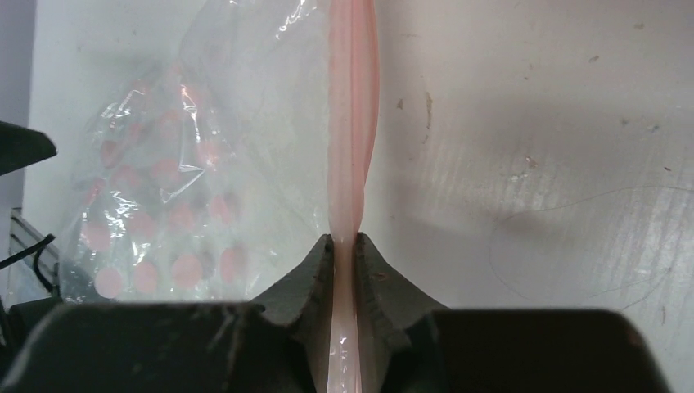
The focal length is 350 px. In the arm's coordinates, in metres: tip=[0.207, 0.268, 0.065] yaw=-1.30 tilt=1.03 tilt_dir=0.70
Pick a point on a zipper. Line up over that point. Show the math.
Zipper: at (350, 164)
Where the gripper would land: (394, 229)
Error right in the image: about -0.025 m
Error up in the image: about 0.036 m
Image right, in the arm's axes = (cos(yaw), sin(yaw)) = (cos(-1.30), sin(-1.30)) = (0.267, -0.964)
Image up, in the arm's axes = (-sin(yaw), cos(yaw)) = (0.964, 0.267)
Move = error right * image right + error up * image up = -0.025 * (0.267, -0.964) + 0.036 * (0.964, 0.267) = (0.028, 0.034) m
Goal = tip + move = (0.207, 0.268) + (0.028, 0.034) = (0.235, 0.302) m
Distance to move = sqrt(0.028^2 + 0.034^2) = 0.044 m
Lined up before the move (within 0.02 m)? 0.044 >= 0.02, so no
